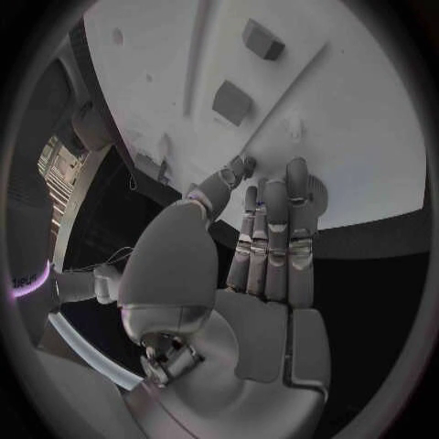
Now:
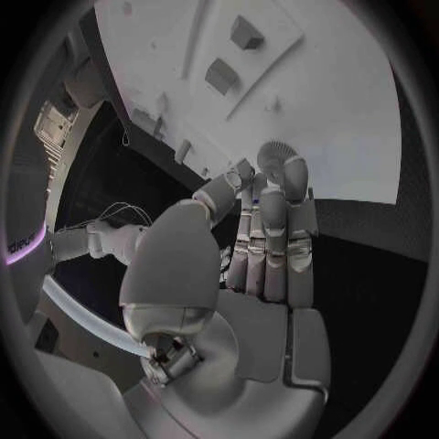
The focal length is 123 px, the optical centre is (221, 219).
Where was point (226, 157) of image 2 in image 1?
[240, 199]
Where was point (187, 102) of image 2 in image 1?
[193, 142]
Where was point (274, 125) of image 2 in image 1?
[298, 155]
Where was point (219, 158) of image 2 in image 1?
[232, 200]
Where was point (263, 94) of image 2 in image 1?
[285, 119]
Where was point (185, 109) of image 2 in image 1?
[190, 149]
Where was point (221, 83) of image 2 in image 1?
[234, 111]
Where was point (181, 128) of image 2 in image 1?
[187, 171]
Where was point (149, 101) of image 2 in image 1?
[151, 144]
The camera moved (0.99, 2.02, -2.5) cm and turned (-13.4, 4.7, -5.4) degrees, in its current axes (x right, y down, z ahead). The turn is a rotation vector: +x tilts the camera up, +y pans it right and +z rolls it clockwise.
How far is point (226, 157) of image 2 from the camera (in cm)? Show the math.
Same point in image 1: (240, 199)
Lens distortion: too large to triangulate
Depth by eye ≈ 21.4 cm
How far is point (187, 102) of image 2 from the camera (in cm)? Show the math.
Same point in image 1: (193, 142)
Lens distortion: too large to triangulate
Depth by eye ≈ 14.1 cm
